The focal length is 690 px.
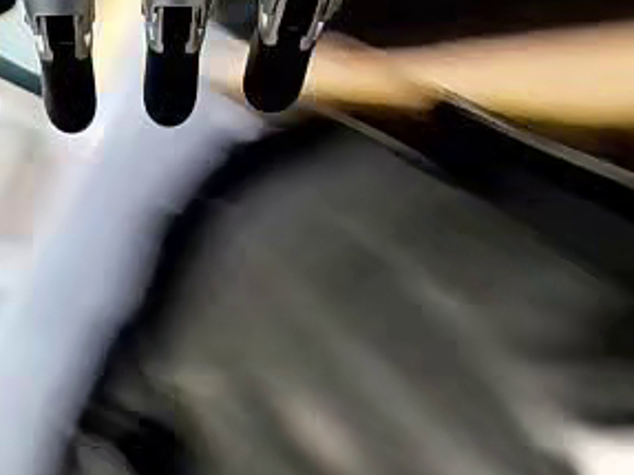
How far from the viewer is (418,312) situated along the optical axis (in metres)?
0.21

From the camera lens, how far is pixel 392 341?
21.7 centimetres

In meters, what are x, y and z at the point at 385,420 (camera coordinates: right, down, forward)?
(0.018, 0.052, 0.211)

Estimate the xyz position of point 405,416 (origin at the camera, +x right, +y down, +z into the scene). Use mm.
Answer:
(23, 50, 208)

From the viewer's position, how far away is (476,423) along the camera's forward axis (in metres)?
0.20

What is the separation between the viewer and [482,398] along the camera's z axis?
0.647 ft

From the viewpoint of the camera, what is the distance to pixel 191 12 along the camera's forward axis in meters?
0.15

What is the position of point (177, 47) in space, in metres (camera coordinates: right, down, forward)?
(-0.031, -0.043, 0.156)

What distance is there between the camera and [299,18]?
0.464 ft

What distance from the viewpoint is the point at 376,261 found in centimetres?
22.7

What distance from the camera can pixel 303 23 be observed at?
143 mm

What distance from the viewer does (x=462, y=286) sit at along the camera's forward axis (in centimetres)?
20.9
